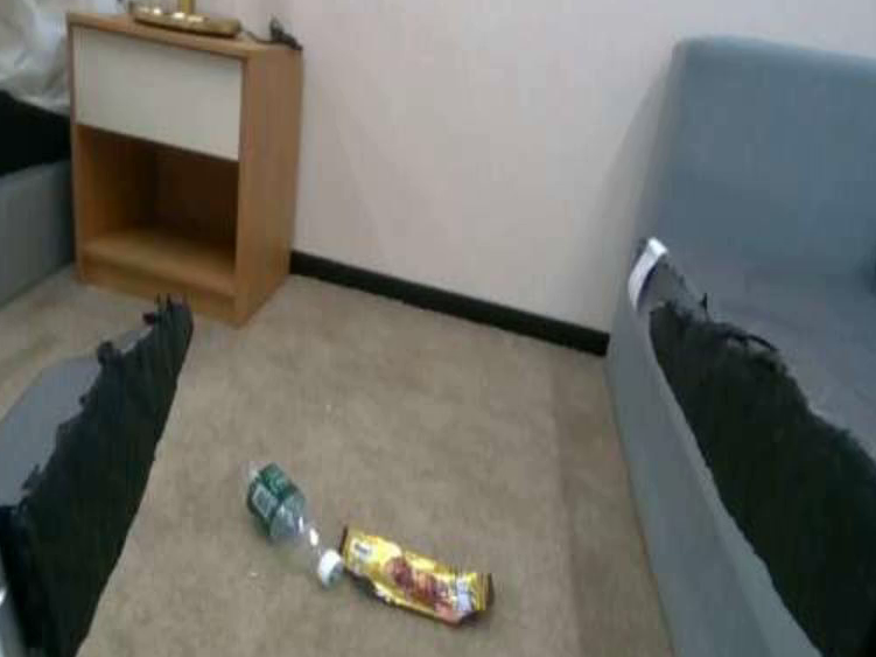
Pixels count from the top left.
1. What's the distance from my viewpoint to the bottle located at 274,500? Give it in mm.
About 760 mm.
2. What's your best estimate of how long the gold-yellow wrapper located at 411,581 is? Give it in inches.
About 7.8 in.
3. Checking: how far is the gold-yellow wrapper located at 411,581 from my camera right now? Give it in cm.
About 74.5 cm.
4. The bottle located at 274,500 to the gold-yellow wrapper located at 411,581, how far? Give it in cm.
About 19.8 cm.
